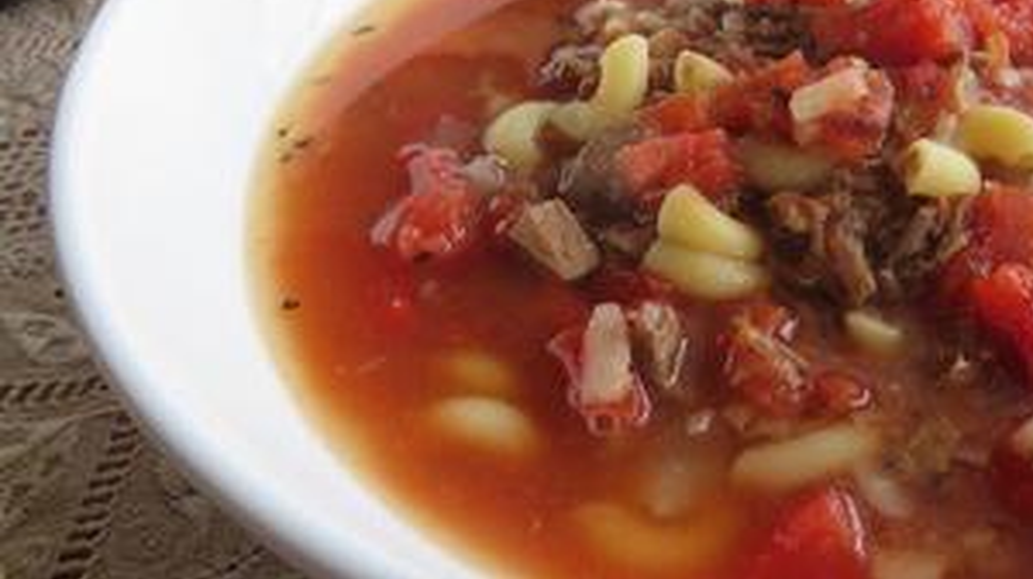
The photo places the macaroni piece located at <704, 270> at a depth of thirty centimetres.
